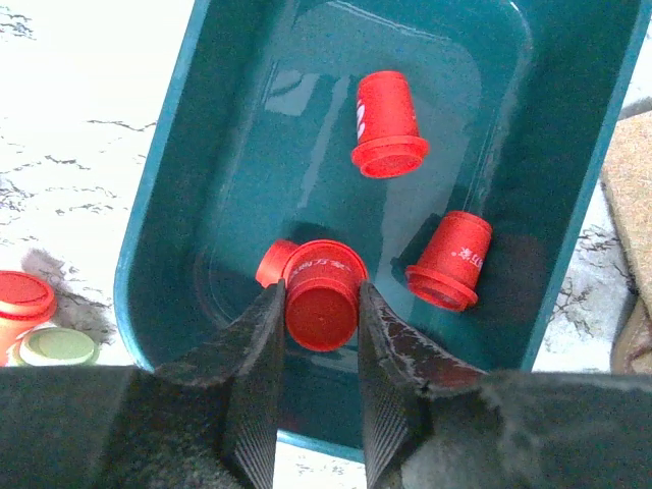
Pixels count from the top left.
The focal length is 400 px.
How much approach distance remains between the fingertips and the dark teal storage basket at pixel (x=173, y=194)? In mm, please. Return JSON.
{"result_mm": 40}
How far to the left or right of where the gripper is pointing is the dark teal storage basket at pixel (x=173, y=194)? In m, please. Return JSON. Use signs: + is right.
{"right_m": -0.058}
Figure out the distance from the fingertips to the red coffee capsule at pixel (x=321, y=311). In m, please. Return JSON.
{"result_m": 0.022}
